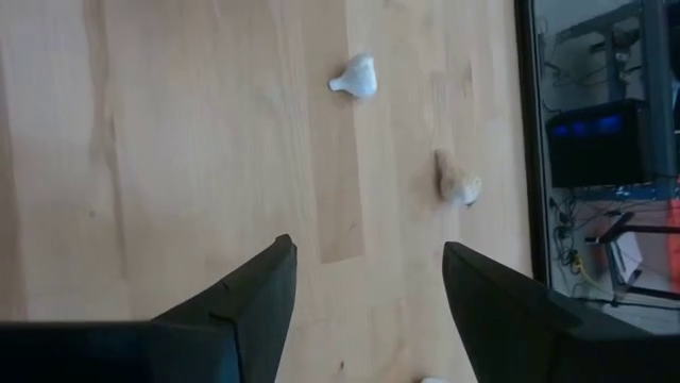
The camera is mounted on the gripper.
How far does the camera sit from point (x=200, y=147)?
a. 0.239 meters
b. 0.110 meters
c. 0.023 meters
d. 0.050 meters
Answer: a.
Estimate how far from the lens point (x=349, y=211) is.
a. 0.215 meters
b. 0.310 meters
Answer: b.
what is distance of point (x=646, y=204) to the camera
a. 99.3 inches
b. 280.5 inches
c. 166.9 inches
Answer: a.
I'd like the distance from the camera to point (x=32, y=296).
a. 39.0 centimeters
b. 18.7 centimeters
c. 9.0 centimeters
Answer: b.
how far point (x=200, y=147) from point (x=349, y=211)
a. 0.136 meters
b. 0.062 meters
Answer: a.
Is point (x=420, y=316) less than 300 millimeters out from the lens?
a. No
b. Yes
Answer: a.
